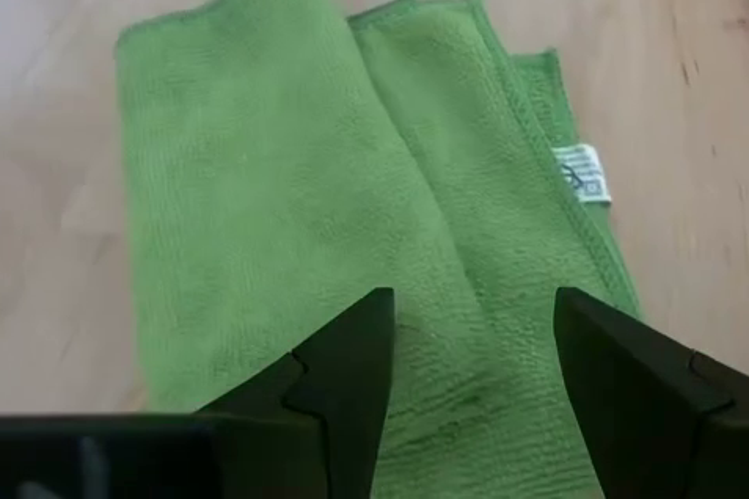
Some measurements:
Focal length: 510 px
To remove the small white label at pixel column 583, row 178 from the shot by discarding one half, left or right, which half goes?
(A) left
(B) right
(B)

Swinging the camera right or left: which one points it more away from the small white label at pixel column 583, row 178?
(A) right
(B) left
(B)

